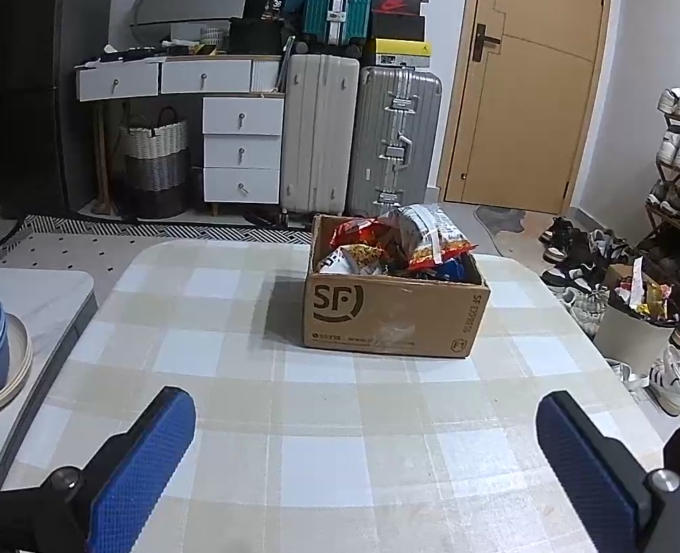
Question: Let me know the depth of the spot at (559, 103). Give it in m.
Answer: approx. 2.37 m

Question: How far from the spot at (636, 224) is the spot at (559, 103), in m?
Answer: approx. 0.99 m

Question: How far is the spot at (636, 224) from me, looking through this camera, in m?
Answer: approx. 2.15 m

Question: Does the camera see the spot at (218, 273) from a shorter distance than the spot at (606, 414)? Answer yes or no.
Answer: no

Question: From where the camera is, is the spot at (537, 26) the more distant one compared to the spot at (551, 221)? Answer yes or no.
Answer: no

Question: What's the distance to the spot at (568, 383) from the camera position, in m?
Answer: approx. 0.47 m

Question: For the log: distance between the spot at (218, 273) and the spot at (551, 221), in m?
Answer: approx. 2.71 m

